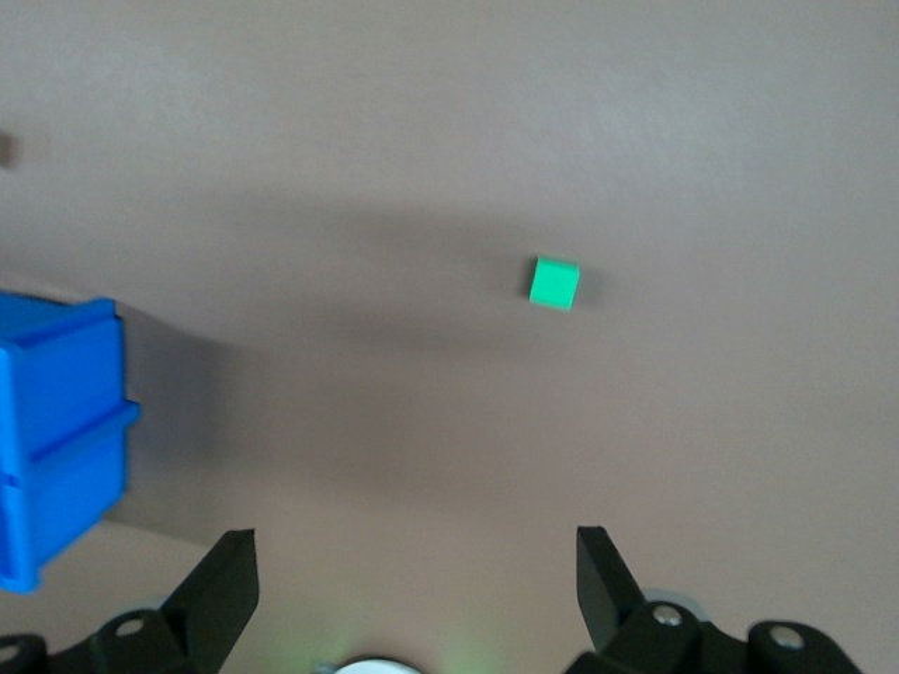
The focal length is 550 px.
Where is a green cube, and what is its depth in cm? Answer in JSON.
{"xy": [554, 287], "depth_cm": 45.8}
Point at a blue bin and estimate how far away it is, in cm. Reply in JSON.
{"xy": [66, 413], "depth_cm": 51.1}
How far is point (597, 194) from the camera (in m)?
0.462
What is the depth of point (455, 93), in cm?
45.6
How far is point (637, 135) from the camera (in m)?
0.443
